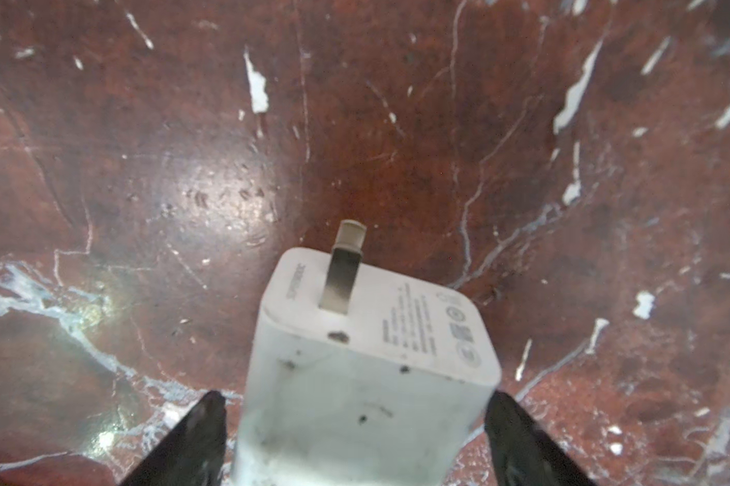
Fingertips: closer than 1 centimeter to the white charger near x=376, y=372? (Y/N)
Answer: N.
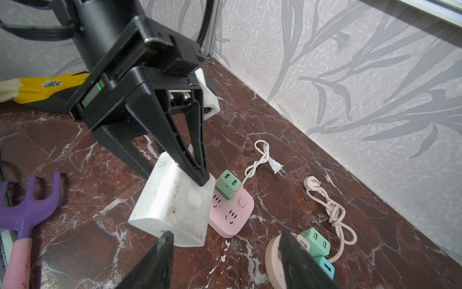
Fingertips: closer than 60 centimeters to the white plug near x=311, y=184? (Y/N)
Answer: Y.
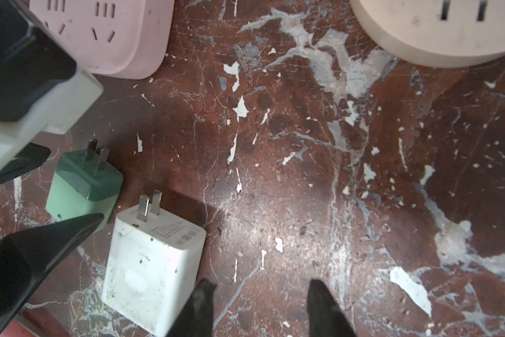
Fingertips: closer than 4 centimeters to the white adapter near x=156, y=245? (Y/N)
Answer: N.
